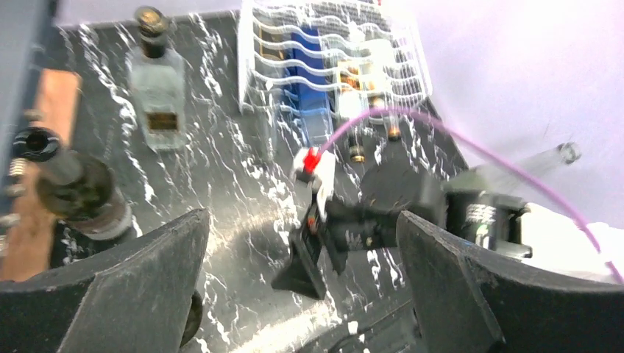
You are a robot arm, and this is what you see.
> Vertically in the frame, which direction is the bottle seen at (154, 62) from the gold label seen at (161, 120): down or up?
up
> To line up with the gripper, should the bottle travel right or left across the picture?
right
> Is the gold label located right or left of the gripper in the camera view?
left
